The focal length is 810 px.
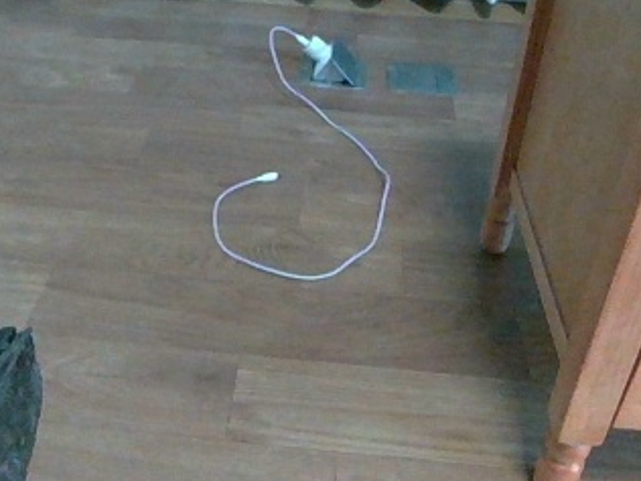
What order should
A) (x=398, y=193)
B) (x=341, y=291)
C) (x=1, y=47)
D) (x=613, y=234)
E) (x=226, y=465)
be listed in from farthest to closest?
(x=1, y=47)
(x=398, y=193)
(x=341, y=291)
(x=226, y=465)
(x=613, y=234)

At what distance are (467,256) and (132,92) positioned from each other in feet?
2.12

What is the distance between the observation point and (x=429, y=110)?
53.23 inches

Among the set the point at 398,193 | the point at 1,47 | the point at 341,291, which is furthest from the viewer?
the point at 1,47

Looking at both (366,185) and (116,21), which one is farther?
(116,21)

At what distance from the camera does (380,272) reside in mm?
996

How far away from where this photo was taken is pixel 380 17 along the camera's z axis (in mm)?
1684

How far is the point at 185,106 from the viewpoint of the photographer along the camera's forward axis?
4.298 feet

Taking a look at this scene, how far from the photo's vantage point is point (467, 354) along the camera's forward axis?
0.89 meters

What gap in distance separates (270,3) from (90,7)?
37.9 centimetres

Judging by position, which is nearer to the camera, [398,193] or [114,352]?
[114,352]

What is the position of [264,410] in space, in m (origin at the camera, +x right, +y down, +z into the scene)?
(-0.056, 0.168, 0.808)

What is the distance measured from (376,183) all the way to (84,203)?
0.41 metres

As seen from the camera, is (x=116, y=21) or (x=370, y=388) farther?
(x=116, y=21)

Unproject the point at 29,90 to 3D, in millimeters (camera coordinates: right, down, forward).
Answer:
(-488, -252, 1323)

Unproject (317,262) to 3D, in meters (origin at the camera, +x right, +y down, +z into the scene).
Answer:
(-0.005, 0.027, 1.002)

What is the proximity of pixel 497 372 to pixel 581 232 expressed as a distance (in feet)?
0.82

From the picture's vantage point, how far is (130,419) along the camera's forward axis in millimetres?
788

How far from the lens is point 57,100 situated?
1.30 metres

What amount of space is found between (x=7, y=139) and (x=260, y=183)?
39.8 centimetres

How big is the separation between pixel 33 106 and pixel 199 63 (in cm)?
31.4

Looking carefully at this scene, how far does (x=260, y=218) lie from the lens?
106.9 centimetres

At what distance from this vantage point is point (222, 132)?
124.9 cm
